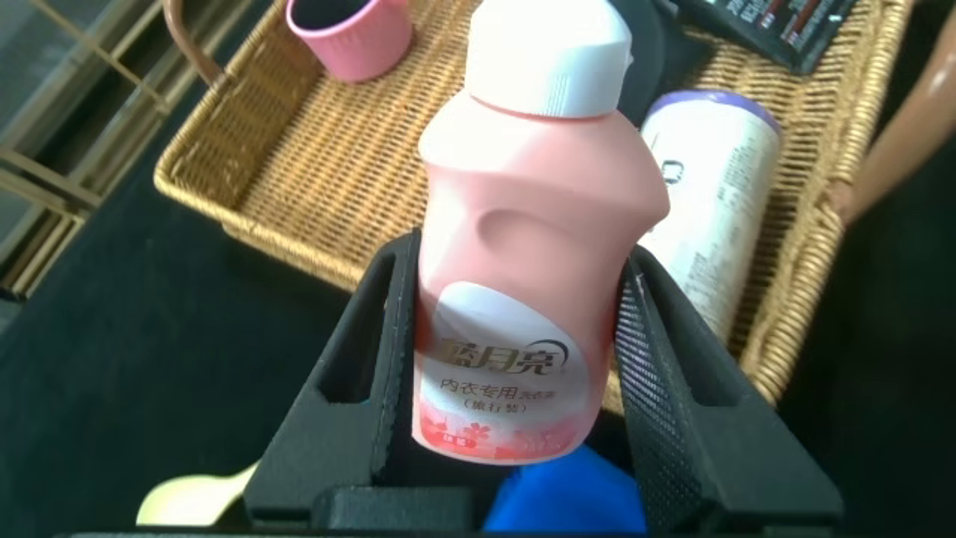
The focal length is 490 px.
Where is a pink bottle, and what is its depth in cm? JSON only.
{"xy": [548, 193], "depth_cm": 8.6}
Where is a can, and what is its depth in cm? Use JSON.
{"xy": [711, 132], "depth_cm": 20.9}
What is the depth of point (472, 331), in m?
0.101
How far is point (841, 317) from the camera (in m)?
0.221
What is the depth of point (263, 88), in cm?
37.1
